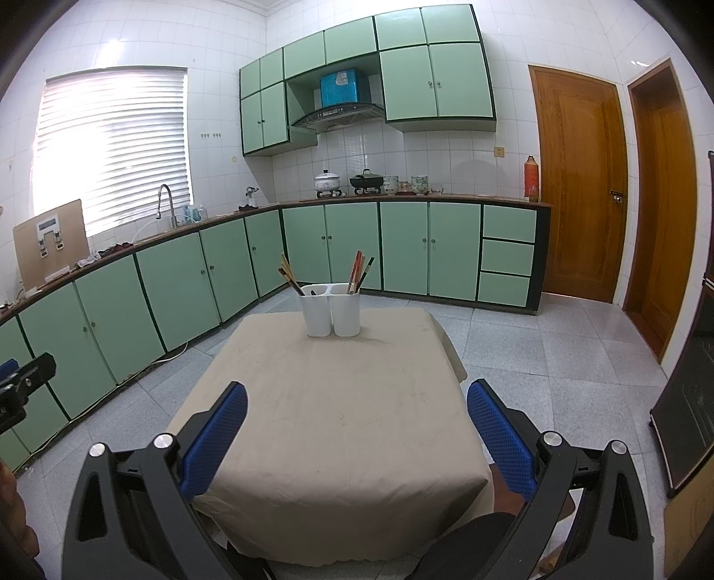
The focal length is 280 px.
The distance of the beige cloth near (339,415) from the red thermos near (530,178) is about 2.0 m.
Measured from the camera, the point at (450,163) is 2.0 m away.
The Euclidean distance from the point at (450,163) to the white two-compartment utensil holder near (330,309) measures 2.0 m.
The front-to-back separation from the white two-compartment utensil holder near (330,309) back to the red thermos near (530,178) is 0.9 m.
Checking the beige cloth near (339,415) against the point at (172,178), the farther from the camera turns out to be the point at (172,178).
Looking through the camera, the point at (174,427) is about 0.4 m away.
